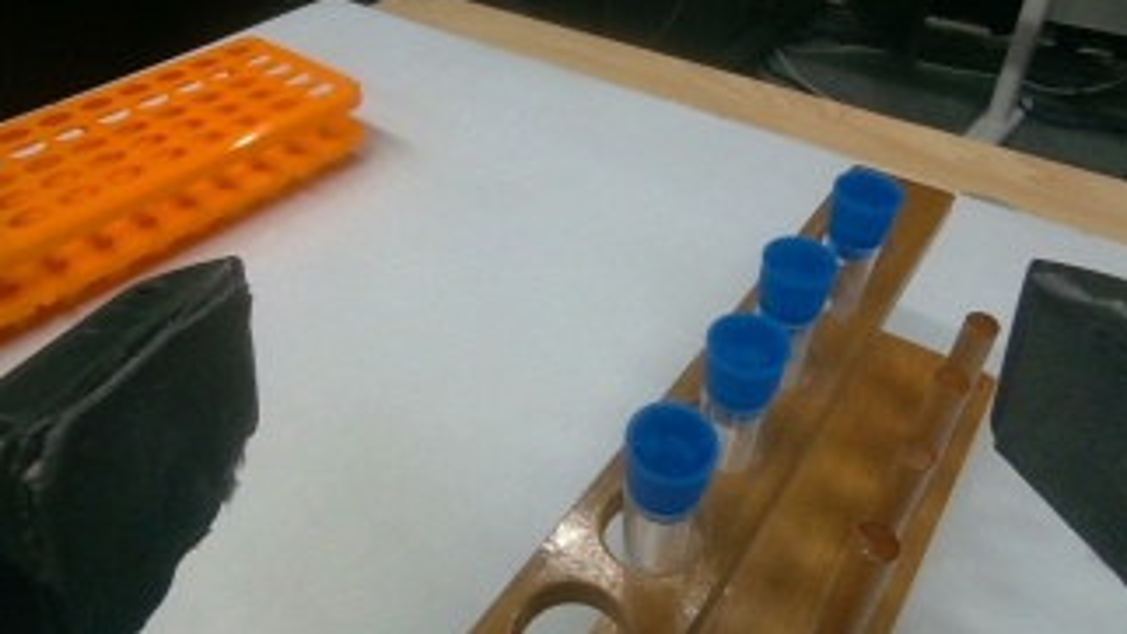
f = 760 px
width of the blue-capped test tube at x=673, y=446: 1.3 cm
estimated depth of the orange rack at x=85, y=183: 35.9 cm
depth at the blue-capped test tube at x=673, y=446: 13.8 cm
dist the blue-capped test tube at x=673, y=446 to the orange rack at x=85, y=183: 33.4 cm
